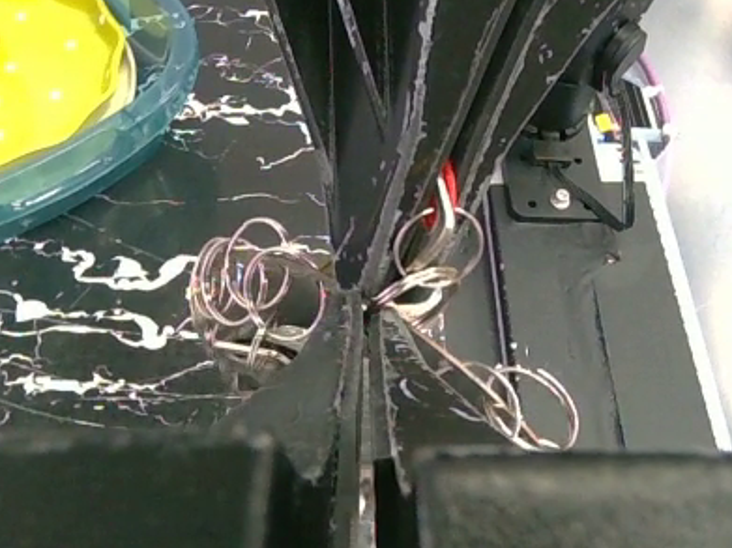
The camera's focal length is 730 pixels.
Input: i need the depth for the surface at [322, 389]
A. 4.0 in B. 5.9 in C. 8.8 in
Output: A
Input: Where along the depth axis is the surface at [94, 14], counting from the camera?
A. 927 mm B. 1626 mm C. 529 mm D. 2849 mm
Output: C
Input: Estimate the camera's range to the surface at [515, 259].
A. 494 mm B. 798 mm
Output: A
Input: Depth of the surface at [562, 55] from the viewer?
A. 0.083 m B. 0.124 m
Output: B
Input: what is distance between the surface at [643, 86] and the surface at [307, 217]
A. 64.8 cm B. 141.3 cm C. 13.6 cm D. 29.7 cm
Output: D
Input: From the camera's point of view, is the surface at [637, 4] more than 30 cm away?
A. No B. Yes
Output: B
